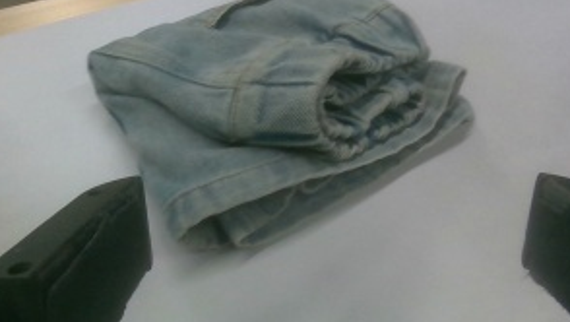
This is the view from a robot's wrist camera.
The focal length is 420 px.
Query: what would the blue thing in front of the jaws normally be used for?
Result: It looks like a denim garment, so it's for wearing.
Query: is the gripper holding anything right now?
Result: No, the jaws are open and not holding anything.
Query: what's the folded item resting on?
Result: It's lying on a flat white surface.
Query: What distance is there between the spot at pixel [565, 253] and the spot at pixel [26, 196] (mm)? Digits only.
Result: 240
